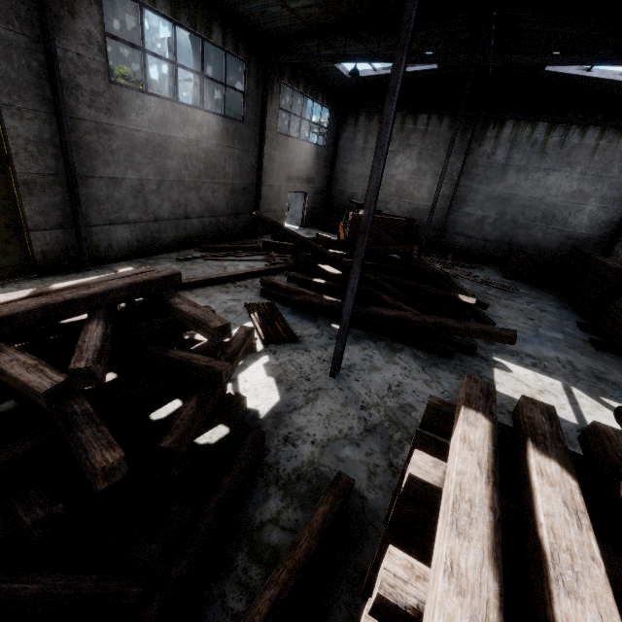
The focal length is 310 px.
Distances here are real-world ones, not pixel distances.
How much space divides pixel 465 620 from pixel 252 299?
7963 millimetres

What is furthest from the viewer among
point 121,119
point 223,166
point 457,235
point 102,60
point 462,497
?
point 457,235

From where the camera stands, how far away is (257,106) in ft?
43.0

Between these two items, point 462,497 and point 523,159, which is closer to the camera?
point 462,497

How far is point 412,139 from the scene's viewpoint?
59.7ft

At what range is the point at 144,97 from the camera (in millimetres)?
9016

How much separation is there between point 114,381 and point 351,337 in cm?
489

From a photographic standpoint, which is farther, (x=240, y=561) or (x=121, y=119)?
(x=121, y=119)

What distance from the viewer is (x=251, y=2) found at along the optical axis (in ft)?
32.5

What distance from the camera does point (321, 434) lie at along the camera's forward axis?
182 inches

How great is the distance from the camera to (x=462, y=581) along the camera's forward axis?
1.35 m

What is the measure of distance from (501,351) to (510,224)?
496 inches

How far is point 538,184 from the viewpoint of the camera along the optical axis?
16.2 metres

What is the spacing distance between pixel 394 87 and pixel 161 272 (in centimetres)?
398

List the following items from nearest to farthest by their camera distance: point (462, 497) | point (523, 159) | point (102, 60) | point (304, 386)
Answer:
point (462, 497) → point (304, 386) → point (102, 60) → point (523, 159)

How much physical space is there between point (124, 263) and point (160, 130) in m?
4.33

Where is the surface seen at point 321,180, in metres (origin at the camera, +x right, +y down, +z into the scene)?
(0.66, -8.48, 20.17)

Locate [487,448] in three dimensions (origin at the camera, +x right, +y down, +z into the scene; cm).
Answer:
(118, 92, 209)

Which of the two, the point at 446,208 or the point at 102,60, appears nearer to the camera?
the point at 102,60

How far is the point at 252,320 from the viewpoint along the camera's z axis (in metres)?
7.47

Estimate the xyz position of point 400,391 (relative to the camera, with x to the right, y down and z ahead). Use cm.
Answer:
(170, 152, 588)

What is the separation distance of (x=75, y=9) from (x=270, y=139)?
27.1ft

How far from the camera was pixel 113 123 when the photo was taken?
8.52 metres
